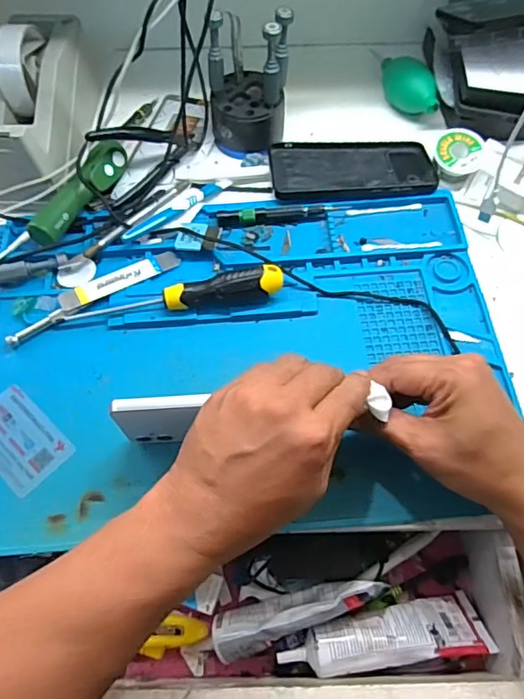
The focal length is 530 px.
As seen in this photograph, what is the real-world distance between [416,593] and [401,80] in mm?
531

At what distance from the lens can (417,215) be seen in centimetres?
53.8

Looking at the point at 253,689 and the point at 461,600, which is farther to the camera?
the point at 461,600

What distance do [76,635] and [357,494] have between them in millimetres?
216

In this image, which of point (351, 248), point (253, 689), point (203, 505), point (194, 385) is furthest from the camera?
point (351, 248)

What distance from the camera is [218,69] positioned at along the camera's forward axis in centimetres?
53.2

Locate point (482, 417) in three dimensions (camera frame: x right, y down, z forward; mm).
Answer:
(138, 42, 328)

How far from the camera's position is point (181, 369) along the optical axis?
1.499 feet

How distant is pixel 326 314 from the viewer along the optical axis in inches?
18.98

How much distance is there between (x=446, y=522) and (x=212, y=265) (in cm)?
30.4

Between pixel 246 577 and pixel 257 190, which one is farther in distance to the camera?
pixel 257 190

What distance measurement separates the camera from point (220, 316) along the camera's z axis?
47.5cm

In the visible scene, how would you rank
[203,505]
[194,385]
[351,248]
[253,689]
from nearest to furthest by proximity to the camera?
[203,505]
[253,689]
[194,385]
[351,248]

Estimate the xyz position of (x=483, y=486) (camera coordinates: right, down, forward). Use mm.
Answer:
(138, 85, 328)

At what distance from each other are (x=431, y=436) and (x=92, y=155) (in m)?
0.42

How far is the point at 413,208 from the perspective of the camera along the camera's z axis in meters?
0.54

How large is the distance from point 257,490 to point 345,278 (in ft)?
0.88

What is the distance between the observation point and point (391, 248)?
513 mm

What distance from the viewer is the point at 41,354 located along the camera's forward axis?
1.523 feet

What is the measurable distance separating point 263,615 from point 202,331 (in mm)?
241

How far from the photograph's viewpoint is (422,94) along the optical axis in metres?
0.57

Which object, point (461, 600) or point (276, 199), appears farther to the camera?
point (276, 199)

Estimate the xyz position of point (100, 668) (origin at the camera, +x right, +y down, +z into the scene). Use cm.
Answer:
(-9.0, 17.7, 29.5)
